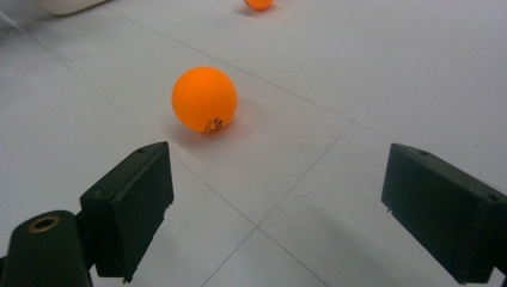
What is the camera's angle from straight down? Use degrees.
About 41°
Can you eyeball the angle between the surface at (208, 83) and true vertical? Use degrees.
About 66°
